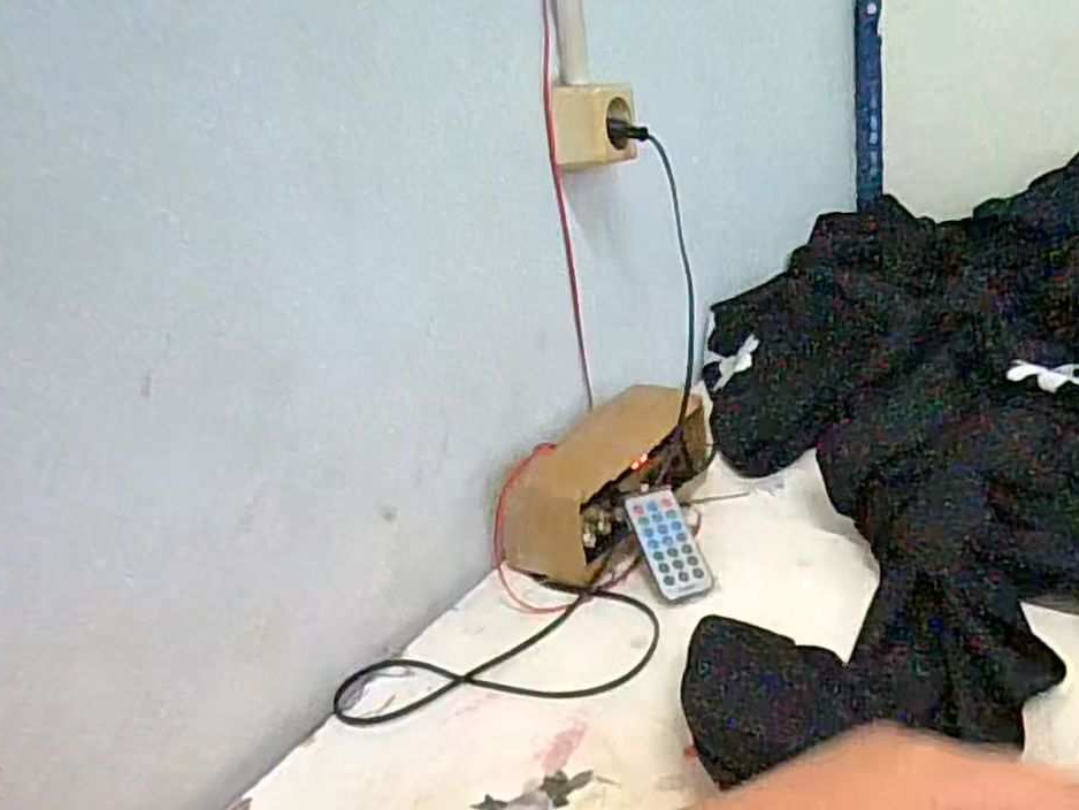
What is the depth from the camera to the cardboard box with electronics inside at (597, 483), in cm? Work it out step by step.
Opposite edges: (516, 571), (697, 392)
Actual size across the line of sight ≈ 19.5 cm
Apparent size = √((697 − 516)² + (571 − 392)²) = 255 px
Focal length ≈ 860 px
Distance = focal length × actual size / apparent size = 860 × 19.5 / 255 = 65.8 cm
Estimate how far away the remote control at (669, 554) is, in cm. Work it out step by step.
Opposite edges: (644, 493), (692, 599)
Actual size across the line of sight ≈ 8.3 cm
Apparent size = √((692 − 644)² + (599 − 493)²) = 116 px
Distance = focal length × actual size / apparent size = 860 × 8.3 / 116 = 61.5 cm
